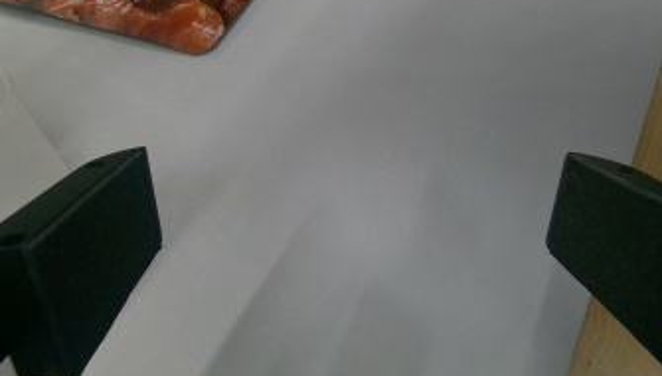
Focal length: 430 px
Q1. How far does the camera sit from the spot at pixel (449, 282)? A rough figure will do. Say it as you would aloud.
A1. Fourteen centimetres.

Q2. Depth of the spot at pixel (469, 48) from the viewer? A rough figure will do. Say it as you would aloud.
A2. Twenty centimetres.

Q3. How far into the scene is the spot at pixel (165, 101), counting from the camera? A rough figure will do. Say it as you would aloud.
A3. Eighteen centimetres.

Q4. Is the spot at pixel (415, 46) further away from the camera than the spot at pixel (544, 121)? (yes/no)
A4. Yes.

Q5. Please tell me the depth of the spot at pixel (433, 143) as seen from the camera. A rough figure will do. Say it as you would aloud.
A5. Seventeen centimetres.

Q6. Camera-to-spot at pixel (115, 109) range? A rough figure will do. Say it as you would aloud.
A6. Eighteen centimetres.

